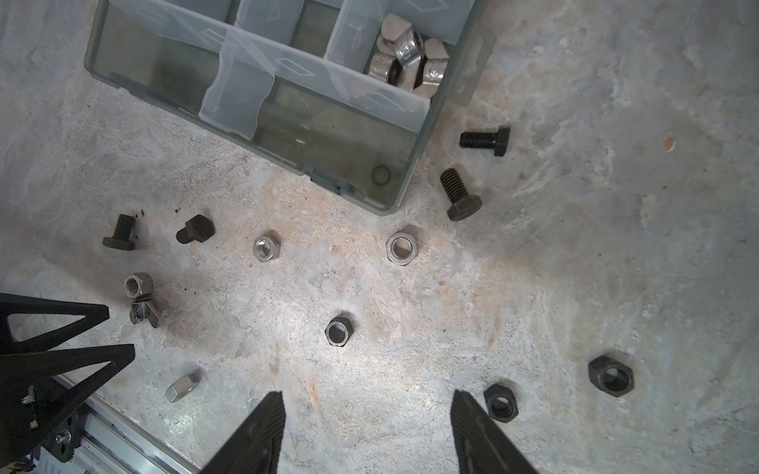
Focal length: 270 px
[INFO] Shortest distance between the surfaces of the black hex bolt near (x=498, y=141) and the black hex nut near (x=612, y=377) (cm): 15 cm
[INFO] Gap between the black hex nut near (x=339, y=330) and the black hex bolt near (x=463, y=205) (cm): 11 cm
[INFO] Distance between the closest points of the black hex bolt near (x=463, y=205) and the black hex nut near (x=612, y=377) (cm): 13 cm
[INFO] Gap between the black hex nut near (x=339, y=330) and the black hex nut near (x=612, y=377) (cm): 17 cm
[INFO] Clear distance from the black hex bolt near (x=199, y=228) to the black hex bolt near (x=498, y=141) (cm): 23 cm
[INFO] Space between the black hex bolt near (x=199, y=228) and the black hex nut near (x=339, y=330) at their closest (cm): 14 cm
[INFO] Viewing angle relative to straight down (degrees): 11°
